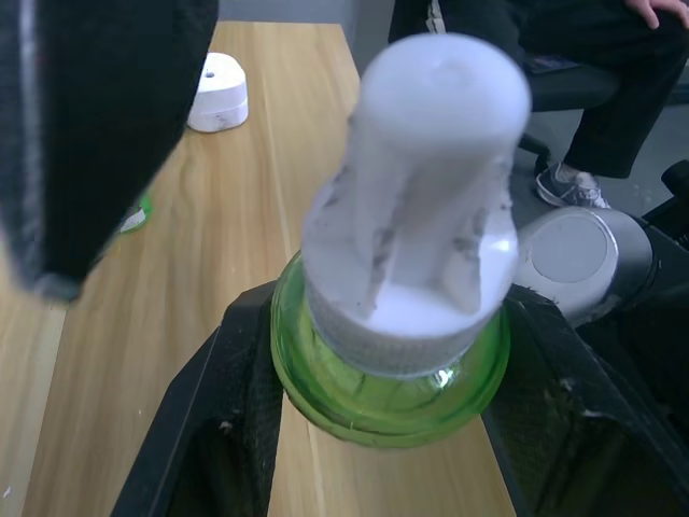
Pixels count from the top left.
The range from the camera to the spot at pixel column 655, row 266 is 12.0in.
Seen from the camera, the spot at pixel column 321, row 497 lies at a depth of 8.1in.
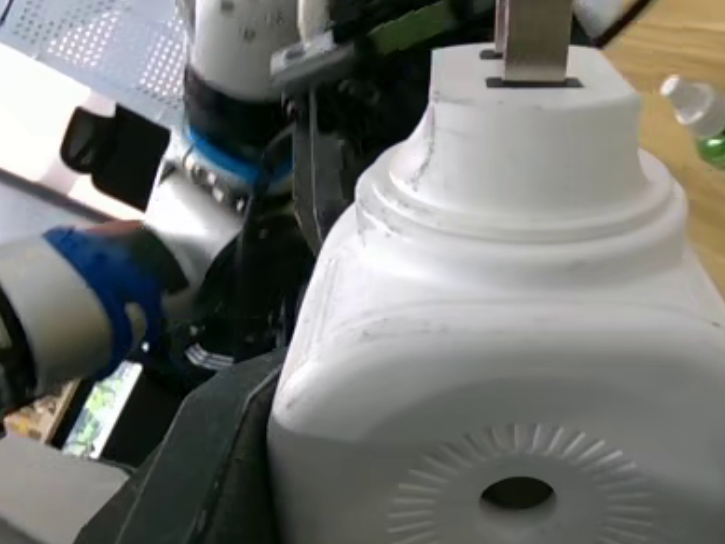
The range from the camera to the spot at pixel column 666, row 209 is 2.9in.
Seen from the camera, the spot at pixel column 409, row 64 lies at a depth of 7.1in.
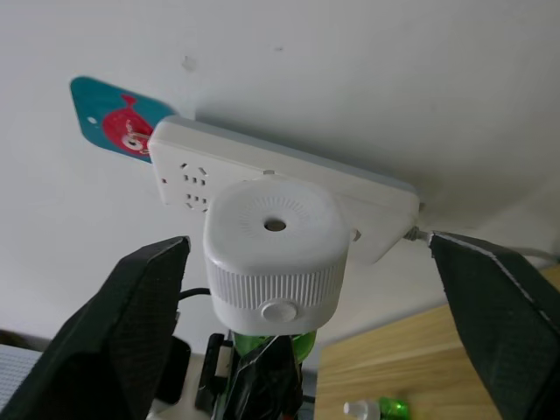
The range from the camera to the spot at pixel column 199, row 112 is 9.6in.
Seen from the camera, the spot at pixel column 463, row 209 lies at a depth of 11.1in.
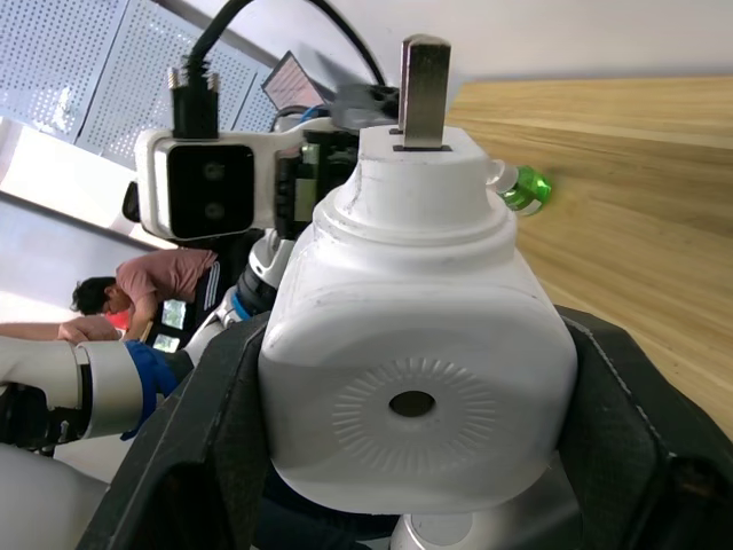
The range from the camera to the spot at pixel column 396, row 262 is 2.8in.
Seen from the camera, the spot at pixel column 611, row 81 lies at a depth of 16.4in.
